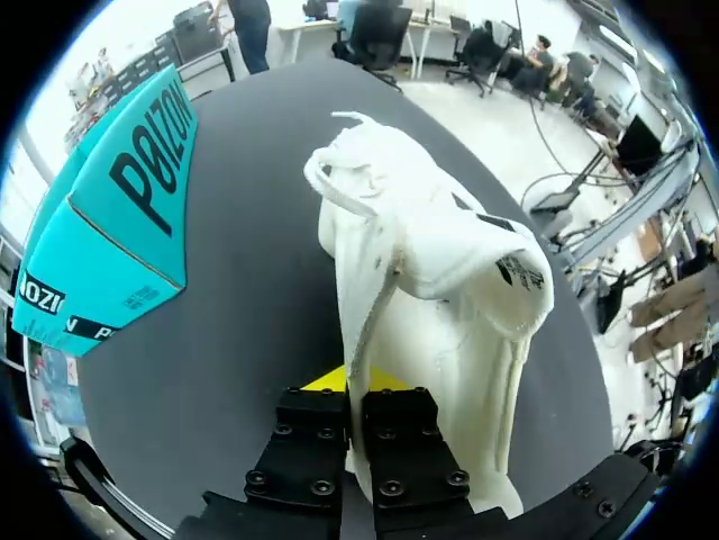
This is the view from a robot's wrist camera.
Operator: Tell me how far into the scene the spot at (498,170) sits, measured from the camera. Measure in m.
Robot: Approximately 1.386 metres.
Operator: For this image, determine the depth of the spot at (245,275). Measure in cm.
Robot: Approximately 20.0 centimetres.
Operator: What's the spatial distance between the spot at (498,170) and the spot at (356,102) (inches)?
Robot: Approximately 60.5 inches.
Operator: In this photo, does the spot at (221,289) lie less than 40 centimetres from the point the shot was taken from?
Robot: Yes.
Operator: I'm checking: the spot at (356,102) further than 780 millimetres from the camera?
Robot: No.
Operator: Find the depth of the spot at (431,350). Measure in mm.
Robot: Approximately 161 millimetres.
